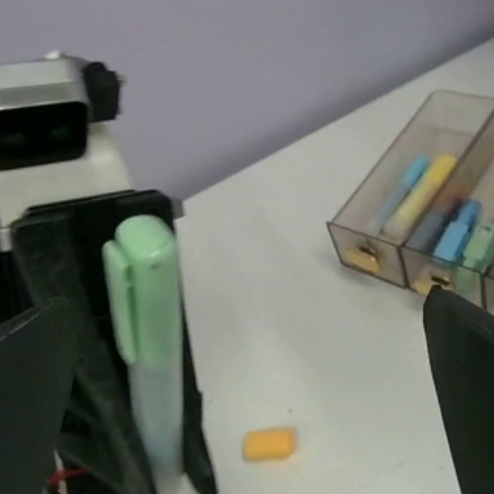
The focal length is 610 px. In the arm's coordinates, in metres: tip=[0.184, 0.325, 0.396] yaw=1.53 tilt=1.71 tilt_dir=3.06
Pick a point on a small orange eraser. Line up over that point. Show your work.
Small orange eraser: pixel (270, 442)
Where the gripper would land: below the image
Offset right in the image ≈ -0.097 m
Offset up in the image ≈ 0.160 m
Image right, in the arm's axes = (cos(yaw), sin(yaw)) = (cos(1.53), sin(1.53)) = (0.041, 0.999)
Image up, in the arm's axes = (-sin(yaw), cos(yaw)) = (-0.999, 0.041)
Move = offset right × image right + offset up × image up = -0.097 × (0.041, 0.999) + 0.160 × (-0.999, 0.041) = (-0.164, -0.090) m
Target = tip + move = (0.184, 0.325) + (-0.164, -0.090) = (0.020, 0.235) m
Length of the move = √((-0.164)² + (-0.090)²) = 0.187 m
Already lined up (within 0.02 m)? 0.187 ≥ 0.02, so no
